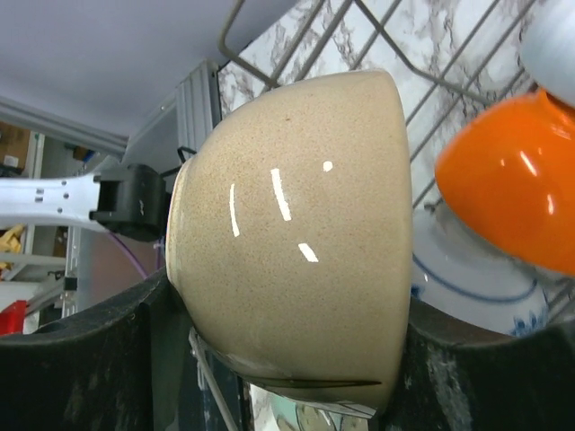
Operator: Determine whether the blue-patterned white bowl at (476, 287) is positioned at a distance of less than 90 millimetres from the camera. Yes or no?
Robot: No.
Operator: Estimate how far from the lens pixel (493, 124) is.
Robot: 185 millimetres, roughly.
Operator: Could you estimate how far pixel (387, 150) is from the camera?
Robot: 77 millimetres.
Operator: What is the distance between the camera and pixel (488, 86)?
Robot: 303 millimetres.
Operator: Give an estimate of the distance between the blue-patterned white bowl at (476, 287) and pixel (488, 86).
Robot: Looks like 213 millimetres.
